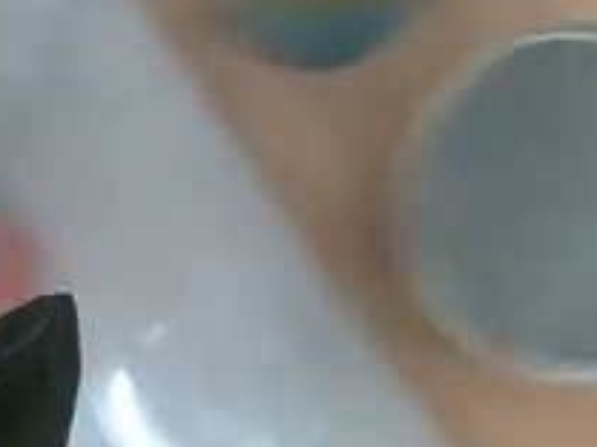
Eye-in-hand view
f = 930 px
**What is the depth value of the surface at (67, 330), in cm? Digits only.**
10.3

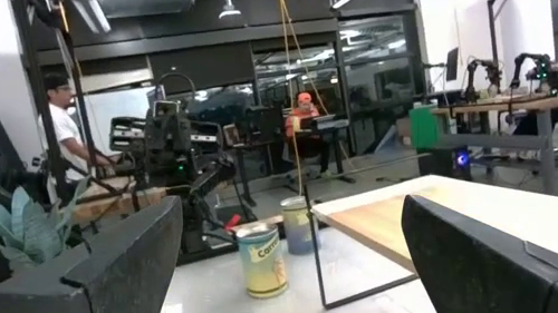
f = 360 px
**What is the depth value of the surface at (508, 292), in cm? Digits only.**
6.9

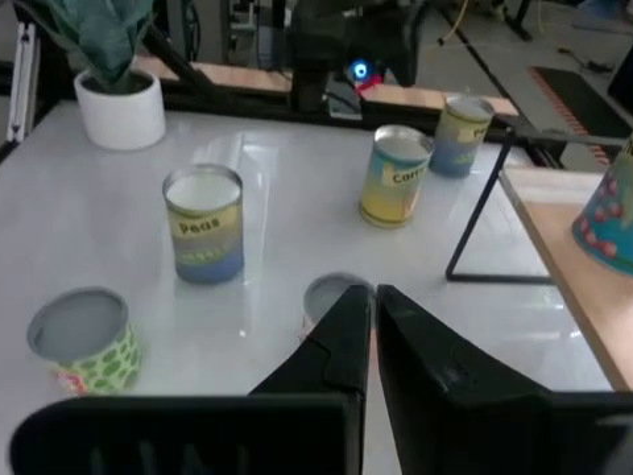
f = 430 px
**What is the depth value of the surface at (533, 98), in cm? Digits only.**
285.0

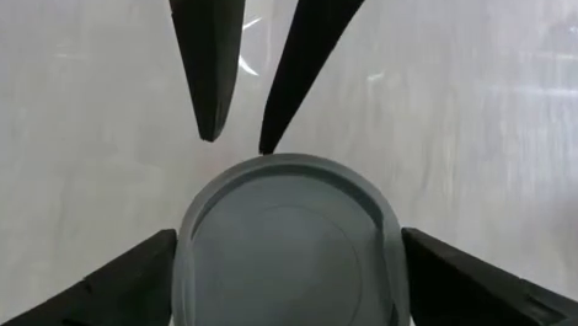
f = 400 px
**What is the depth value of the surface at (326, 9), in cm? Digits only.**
8.8

